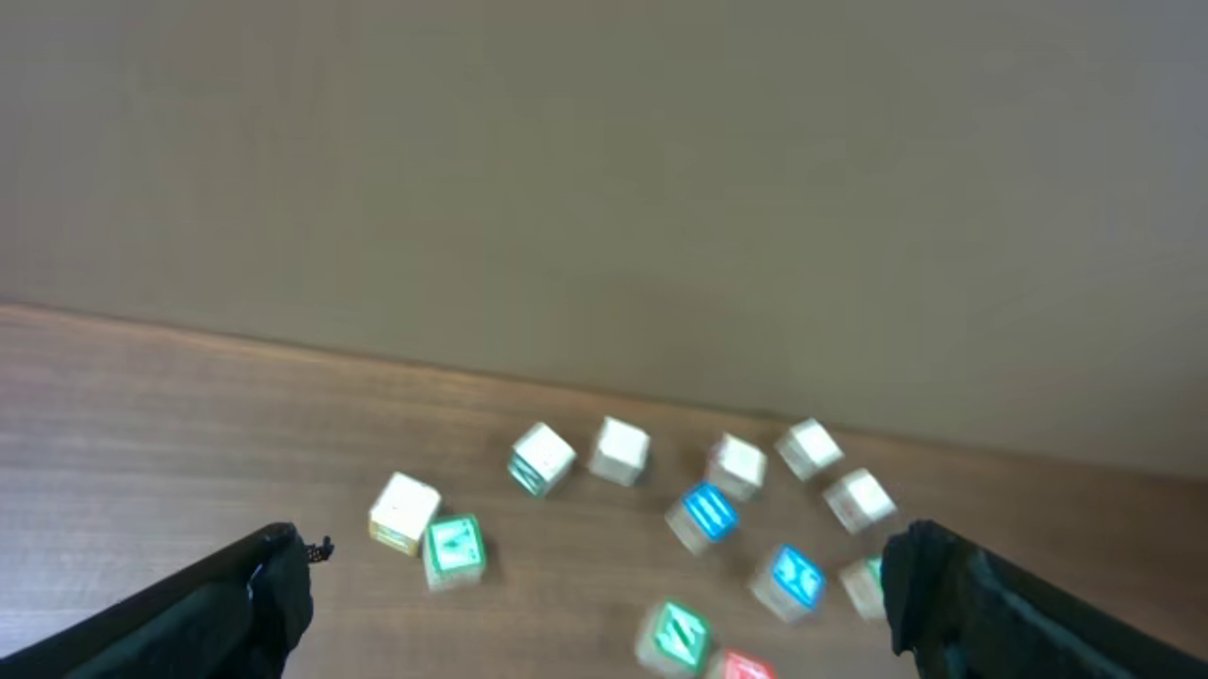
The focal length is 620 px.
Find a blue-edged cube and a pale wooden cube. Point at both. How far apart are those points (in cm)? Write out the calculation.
Blue-edged cube: at (789, 581), depth ~ 40.0 cm
Pale wooden cube: at (623, 442), depth ~ 42.9 cm
Difference across the image ~ 13.9 cm
Depth difference = 42.9 - 40.0 = 2.9 cm
Straight-line distance = sqrt(difference across the image**2 + depth difference**2) = sqrt(13.9**2 + 2.9**2) = 14.2 cm
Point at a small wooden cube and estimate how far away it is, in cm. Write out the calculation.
Location: (404, 508)
Edges: (387, 544), (417, 481)
Size in the image = sqrt((417 - 387)**2 + (544 - 481)**2) = 70 px
Real size ~ 4.0 cm
Distance = focal length * real size / size in the image = 620 * 4.0 / 70 = 35.4 cm
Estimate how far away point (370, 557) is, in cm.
36.3
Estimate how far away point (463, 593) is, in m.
0.366
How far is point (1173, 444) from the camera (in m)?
0.606
